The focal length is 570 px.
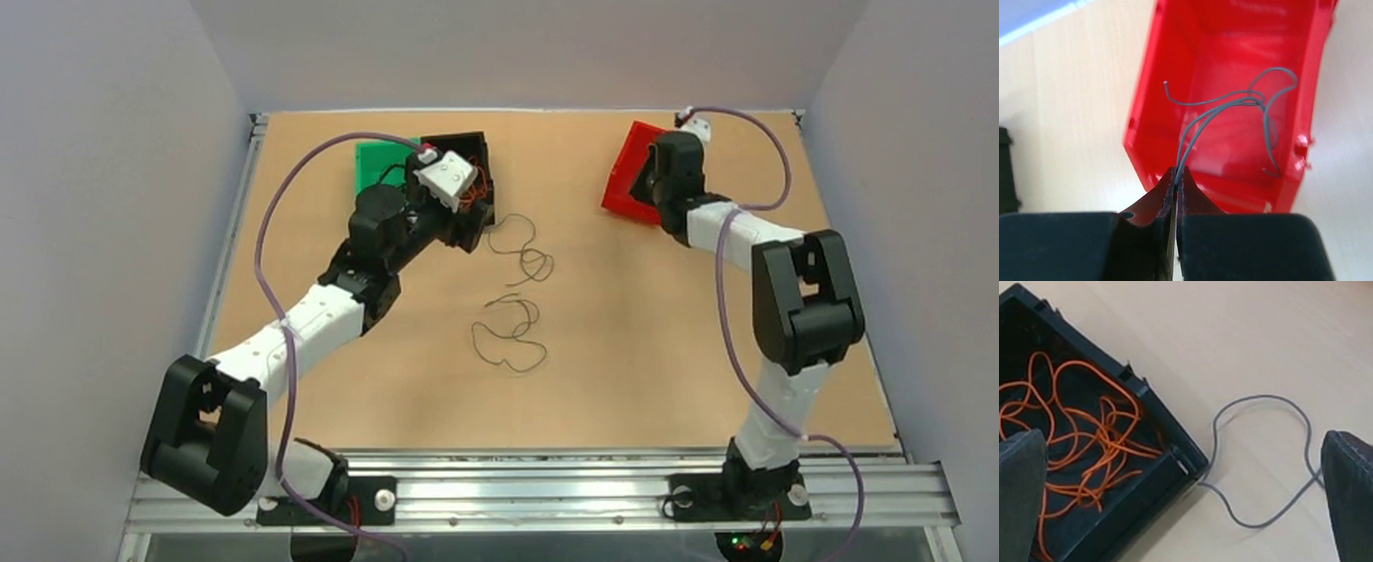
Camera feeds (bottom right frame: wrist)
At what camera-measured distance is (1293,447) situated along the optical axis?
1.240 feet

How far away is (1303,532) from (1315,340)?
14.4 centimetres

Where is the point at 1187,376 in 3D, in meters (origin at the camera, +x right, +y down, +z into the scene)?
(0.001, -0.034, 0.421)

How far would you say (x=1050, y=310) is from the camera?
1.226 feet

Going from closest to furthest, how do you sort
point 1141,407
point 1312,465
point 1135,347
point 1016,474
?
point 1016,474, point 1141,407, point 1312,465, point 1135,347

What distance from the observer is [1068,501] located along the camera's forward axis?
1.266 feet

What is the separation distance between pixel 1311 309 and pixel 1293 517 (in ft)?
0.537

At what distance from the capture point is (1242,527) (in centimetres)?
36.0

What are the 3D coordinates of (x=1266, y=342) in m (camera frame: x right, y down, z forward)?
(0.060, -0.059, 0.422)

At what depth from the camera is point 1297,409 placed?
1.276 ft

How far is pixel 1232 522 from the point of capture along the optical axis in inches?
14.32

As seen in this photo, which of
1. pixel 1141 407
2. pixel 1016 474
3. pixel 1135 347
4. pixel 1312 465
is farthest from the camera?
pixel 1135 347

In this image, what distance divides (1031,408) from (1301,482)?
202 mm

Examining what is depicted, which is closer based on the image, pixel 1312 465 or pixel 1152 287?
pixel 1312 465

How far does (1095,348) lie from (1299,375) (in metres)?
0.146

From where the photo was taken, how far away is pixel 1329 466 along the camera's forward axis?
141 mm

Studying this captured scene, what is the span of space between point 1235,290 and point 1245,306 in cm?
1.9

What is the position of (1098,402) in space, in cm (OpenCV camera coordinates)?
(-6.3, -1.4, 41.4)

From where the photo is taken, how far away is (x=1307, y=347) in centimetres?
41.2

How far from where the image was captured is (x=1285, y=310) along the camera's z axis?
0.432m

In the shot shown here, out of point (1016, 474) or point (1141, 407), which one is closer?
point (1016, 474)
